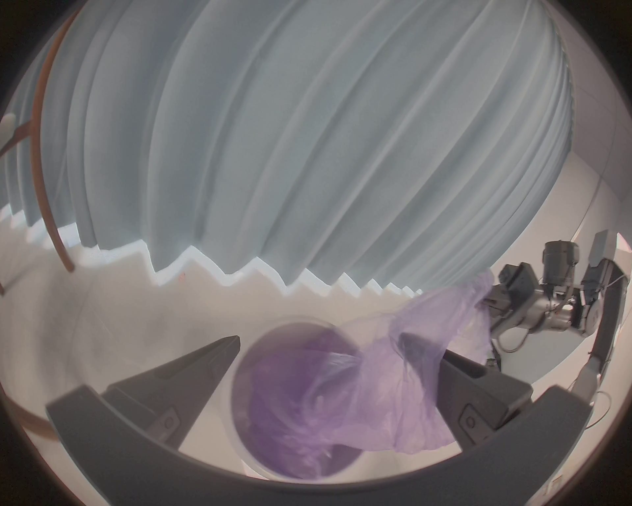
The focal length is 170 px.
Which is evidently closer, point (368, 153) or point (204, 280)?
point (368, 153)

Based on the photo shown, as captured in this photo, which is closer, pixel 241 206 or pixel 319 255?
pixel 241 206

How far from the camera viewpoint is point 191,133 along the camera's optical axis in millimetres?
224

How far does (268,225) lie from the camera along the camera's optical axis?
1.566ft

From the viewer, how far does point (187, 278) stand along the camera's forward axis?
40.6 centimetres

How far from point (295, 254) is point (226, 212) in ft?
0.742

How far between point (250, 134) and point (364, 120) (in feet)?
0.795

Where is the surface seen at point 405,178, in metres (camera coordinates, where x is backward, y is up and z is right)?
(-0.415, 0.207, 0.246)

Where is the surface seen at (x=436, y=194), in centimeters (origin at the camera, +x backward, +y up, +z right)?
(-49.9, 20.7, 41.9)

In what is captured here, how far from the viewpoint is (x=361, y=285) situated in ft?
2.414

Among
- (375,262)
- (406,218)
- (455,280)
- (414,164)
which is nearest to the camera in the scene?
(414,164)

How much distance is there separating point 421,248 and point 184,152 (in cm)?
88.5

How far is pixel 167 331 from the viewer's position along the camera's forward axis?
11.45 inches

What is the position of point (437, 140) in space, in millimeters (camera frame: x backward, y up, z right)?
(-342, 302, 324)

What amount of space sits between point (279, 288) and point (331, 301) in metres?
0.216

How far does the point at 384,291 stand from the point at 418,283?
12.27 inches

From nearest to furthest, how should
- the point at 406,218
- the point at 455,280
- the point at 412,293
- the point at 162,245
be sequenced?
the point at 162,245 < the point at 406,218 < the point at 412,293 < the point at 455,280

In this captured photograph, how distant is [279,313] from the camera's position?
19.68 inches

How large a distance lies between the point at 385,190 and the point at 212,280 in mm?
562

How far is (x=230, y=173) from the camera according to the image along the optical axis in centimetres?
32.2

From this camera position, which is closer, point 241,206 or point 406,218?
point 241,206

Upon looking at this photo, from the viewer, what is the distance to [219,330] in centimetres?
37.0

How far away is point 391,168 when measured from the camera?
0.416 metres
